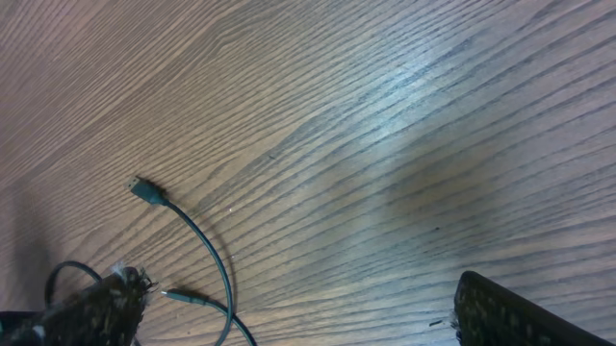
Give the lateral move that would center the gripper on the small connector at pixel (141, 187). left by 145 millimeters
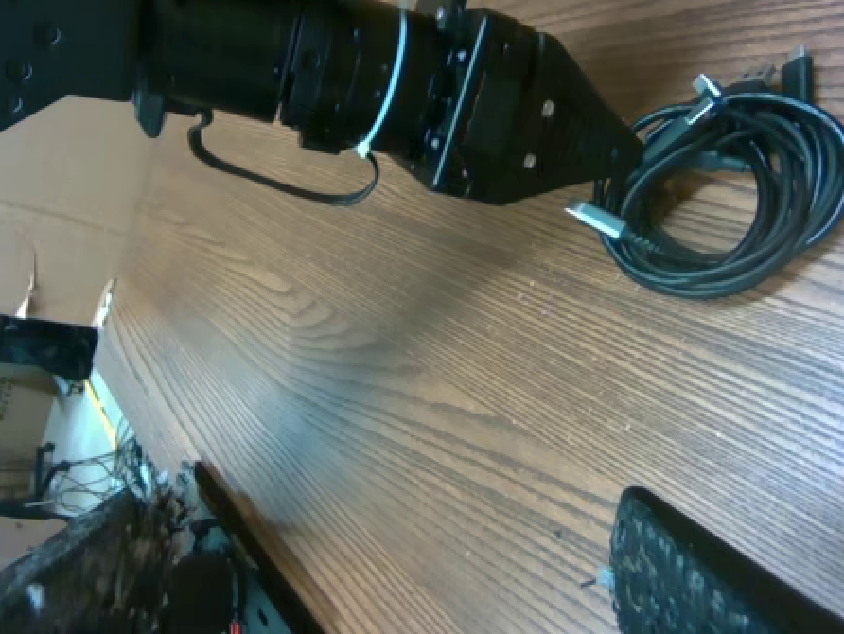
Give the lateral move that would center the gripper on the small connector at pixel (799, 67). right by 176 millimeters
